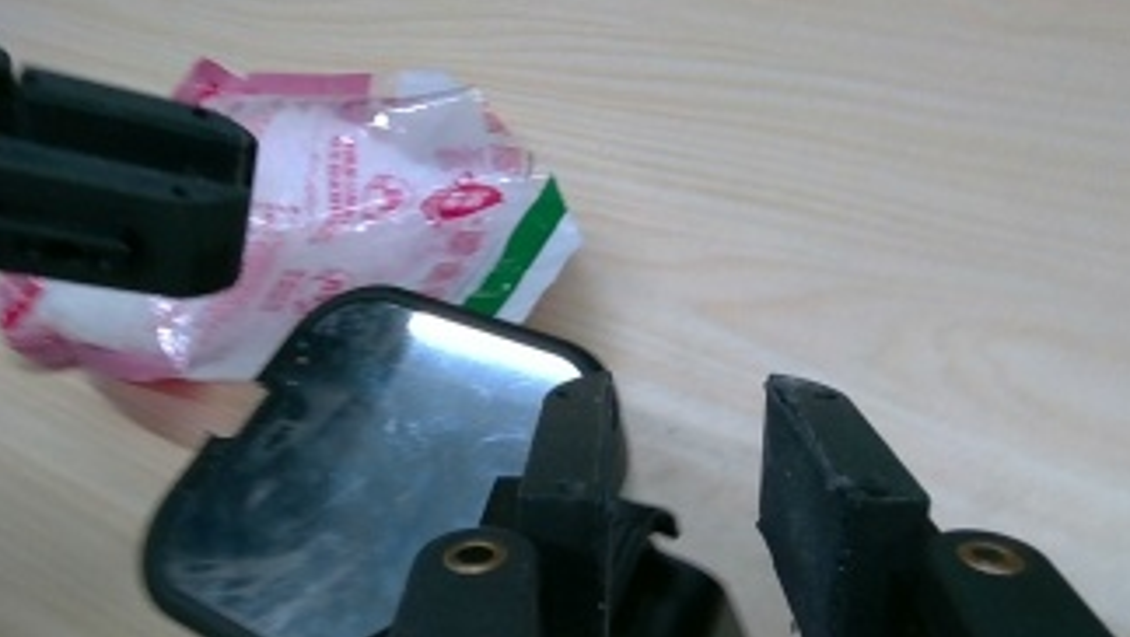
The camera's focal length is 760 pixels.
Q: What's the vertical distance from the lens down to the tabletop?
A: Approx. 204 mm.
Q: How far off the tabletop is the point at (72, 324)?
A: Approx. 18 mm.
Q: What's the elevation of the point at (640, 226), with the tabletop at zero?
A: Approx. 0 mm.
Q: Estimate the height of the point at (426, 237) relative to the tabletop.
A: Approx. 31 mm.
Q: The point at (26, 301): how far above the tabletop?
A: Approx. 20 mm.
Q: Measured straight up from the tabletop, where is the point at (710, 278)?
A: Approx. 0 mm.
